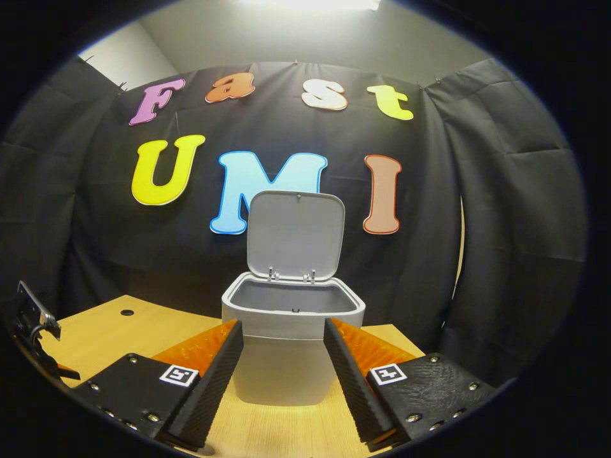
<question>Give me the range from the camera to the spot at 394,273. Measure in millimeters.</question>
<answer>667 mm</answer>
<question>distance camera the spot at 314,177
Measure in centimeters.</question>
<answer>58.8 cm</answer>
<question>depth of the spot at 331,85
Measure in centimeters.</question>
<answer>64.8 cm</answer>
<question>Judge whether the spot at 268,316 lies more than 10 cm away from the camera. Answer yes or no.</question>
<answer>yes</answer>
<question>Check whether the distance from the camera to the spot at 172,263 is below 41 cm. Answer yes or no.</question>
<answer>no</answer>
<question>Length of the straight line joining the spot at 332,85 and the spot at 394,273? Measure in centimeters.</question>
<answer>88.6 cm</answer>
